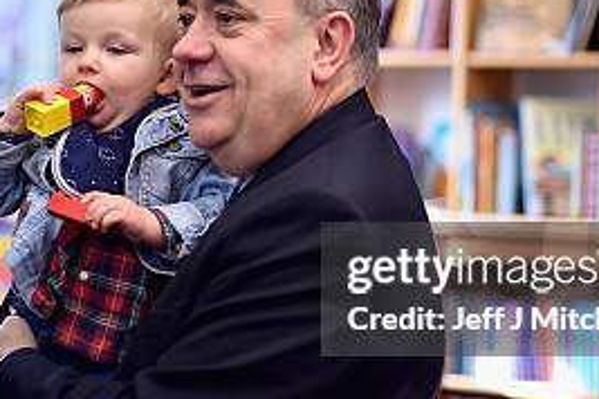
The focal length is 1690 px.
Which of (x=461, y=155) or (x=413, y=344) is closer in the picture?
(x=413, y=344)

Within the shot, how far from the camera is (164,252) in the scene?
2.18 metres

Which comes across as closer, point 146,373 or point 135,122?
point 146,373

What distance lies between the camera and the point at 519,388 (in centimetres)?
497

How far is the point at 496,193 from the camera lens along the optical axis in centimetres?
514

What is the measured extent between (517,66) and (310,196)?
10.7 feet

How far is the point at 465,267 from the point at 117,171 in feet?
6.65

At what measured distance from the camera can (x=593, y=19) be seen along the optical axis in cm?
500

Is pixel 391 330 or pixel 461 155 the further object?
pixel 461 155

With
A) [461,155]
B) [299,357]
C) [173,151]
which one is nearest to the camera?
[299,357]

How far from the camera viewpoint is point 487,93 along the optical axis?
527 cm

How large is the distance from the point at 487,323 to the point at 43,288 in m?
2.49

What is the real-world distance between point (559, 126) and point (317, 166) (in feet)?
10.6

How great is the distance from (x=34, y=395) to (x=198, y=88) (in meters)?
0.41

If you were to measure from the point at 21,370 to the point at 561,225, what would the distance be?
10.2 ft

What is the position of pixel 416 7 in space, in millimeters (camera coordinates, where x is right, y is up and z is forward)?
(363, 598, 5294)

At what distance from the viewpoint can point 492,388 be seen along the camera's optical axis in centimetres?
497

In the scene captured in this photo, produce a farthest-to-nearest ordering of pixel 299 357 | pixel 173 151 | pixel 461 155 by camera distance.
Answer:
1. pixel 461 155
2. pixel 173 151
3. pixel 299 357

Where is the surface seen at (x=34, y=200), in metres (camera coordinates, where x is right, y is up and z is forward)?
(-0.37, 0.00, 2.35)

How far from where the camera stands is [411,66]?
5.30 meters

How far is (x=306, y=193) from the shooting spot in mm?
1893

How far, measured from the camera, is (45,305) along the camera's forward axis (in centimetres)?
227

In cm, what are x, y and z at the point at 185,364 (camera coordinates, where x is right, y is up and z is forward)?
(-12, -18, 185)
